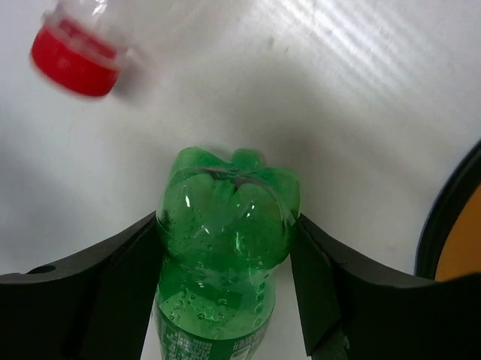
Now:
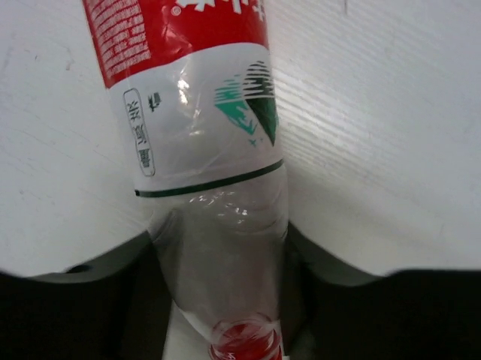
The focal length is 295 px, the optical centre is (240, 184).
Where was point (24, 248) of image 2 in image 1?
out of view
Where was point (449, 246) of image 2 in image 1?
out of view
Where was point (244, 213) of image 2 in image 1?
moved
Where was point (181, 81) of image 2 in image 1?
out of view
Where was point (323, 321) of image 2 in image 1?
on the gripper
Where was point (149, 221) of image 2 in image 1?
moved
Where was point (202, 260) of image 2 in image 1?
out of view
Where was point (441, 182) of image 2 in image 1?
out of view
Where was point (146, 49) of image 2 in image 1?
out of view
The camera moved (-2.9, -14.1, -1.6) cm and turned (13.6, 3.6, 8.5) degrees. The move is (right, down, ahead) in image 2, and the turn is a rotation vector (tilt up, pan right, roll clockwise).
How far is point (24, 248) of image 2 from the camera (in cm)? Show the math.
Match in image 1: out of view, so can't triangulate
Depth by eye ≈ 16.1 cm
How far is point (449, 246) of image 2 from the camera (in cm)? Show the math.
Match in image 1: out of view, so can't triangulate
Depth by eye ≈ 14.8 cm
